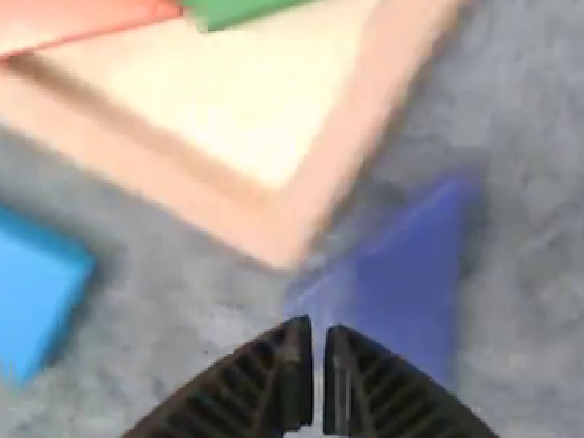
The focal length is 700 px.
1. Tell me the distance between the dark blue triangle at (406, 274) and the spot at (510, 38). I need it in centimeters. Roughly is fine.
5
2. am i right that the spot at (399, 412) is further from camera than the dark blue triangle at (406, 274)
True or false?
false
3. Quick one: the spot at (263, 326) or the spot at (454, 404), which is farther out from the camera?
spot at (263, 326)
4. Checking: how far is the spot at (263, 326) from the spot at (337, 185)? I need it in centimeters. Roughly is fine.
4
